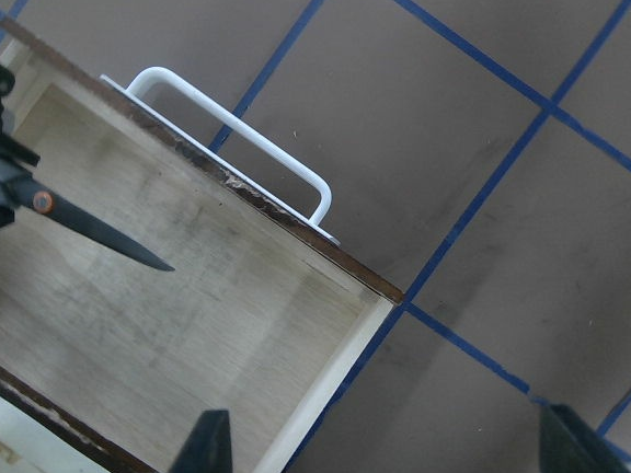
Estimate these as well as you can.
**The smooth white bar handle at pixel (150, 77) is on the left or the right of the end effector?**
Left

**Wrist camera view: which way, up or down, to aim the gripper at the smooth white bar handle at pixel (150, 77)?**
Up

**How far forward until the jaws are level with the smooth white bar handle at pixel (150, 77)?**
22.2 cm

